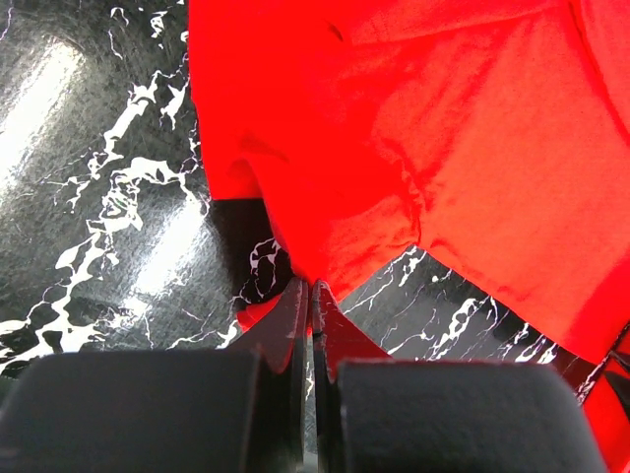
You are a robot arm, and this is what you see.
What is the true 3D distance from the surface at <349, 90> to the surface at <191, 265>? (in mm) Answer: My estimate is 149 mm.
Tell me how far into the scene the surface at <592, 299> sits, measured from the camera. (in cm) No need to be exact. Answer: About 44 cm from the camera.
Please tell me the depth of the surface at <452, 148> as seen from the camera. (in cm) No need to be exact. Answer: It's about 28 cm away.
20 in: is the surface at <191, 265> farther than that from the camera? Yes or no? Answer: no
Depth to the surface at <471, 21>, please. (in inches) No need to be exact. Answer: It's about 10 in away.
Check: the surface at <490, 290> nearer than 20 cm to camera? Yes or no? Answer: no
